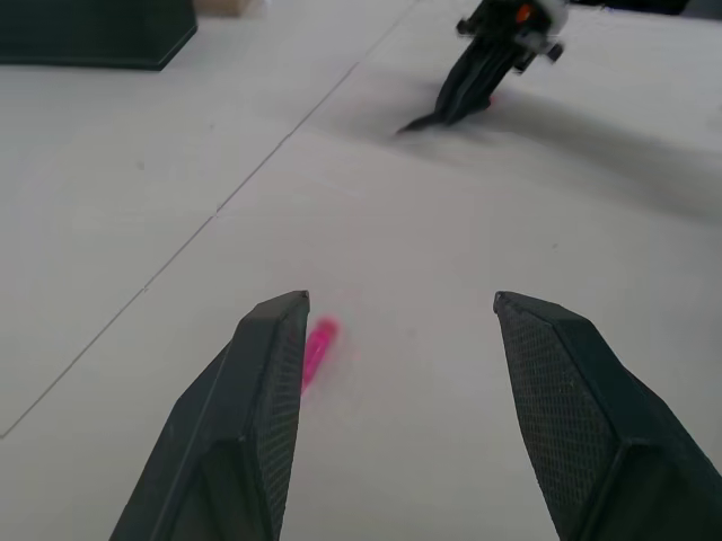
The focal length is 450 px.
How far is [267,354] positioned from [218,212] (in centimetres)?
24.4

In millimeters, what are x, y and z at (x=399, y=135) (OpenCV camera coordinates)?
(30, -110, 355)

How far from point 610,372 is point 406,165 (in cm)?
28.0

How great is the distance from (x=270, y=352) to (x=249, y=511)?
0.02 meters

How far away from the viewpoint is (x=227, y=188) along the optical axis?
312 mm

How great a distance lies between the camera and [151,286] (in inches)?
9.85

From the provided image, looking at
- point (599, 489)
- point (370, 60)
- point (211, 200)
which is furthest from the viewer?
point (370, 60)

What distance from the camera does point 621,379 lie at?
2.54 inches

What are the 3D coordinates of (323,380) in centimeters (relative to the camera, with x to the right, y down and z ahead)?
(-1.8, 5.0, 20.8)

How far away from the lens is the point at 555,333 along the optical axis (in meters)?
0.07

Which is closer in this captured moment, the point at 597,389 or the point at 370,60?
the point at 597,389

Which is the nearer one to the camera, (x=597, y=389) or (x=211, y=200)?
(x=597, y=389)

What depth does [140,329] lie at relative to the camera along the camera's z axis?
0.758 ft

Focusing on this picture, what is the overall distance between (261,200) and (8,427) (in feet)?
0.60

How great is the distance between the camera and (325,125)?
1.203ft

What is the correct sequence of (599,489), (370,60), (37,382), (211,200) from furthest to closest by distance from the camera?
(370,60)
(211,200)
(37,382)
(599,489)

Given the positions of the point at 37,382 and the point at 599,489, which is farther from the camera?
the point at 37,382

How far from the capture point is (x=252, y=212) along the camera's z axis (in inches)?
11.60

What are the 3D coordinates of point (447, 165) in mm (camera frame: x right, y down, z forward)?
(63, -81, 331)

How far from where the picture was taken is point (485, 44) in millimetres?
338

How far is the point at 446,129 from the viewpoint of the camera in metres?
0.36

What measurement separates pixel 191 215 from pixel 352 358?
0.505ft

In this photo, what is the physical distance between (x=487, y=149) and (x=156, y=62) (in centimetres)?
33.6
